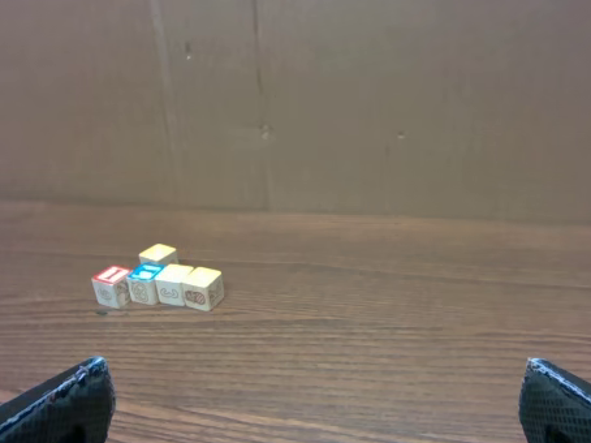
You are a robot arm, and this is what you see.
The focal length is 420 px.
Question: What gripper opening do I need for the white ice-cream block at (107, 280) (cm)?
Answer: About 3.5 centimetres across.

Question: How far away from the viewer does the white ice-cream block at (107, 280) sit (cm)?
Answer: About 42.5 centimetres from the camera.

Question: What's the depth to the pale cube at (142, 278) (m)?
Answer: I'd estimate 0.428 metres.

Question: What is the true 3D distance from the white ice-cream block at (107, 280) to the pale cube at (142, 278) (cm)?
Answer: About 3.5 centimetres apart.

